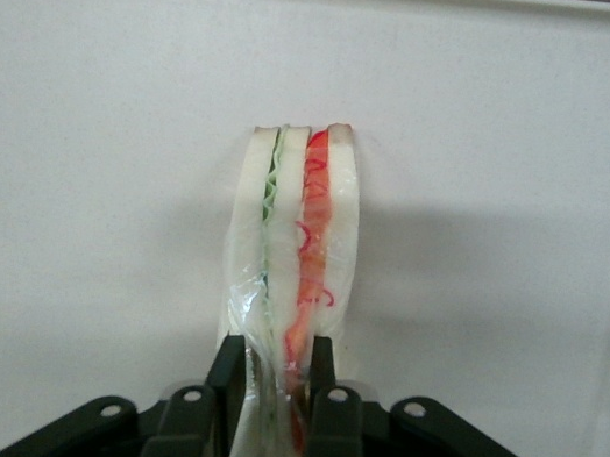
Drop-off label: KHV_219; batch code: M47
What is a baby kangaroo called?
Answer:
A joey
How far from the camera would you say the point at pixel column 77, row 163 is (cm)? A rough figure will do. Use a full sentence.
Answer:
From the lens, the point at pixel column 77, row 163 is about 22 cm away.
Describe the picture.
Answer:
A black gripper holds a plastic-wrapped white-bread sandwich with green and red fillings in front of a plain white surface.
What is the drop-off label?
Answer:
KHV_219
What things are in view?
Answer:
A wrapped sandwich, black gripper fingers, a white surface
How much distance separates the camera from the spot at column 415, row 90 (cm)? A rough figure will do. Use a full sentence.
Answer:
The spot at column 415, row 90 sits 21 cm from the camera.
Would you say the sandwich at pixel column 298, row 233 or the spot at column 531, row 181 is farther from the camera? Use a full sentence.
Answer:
Of the sandwich at pixel column 298, row 233 and the spot at column 531, row 181, the one sitting further away is the spot at column 531, row 181.
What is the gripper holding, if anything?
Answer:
It is holding a sandwich in clear wrapping.
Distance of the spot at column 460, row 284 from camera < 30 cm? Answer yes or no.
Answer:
yes
